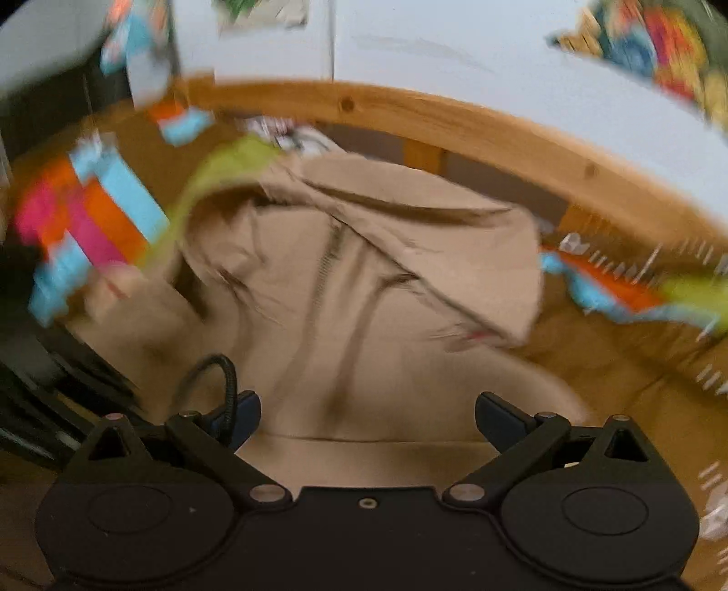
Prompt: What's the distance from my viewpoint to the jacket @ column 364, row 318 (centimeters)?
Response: Depth: 28.1 centimeters.

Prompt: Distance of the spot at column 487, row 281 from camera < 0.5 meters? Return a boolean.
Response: True

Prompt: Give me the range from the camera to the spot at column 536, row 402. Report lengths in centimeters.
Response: Around 20.1 centimeters.

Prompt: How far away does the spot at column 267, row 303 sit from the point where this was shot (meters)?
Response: About 0.313 meters.

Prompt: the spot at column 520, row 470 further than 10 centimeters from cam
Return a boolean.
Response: False

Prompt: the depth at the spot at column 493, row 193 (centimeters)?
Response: That's 34.2 centimeters.

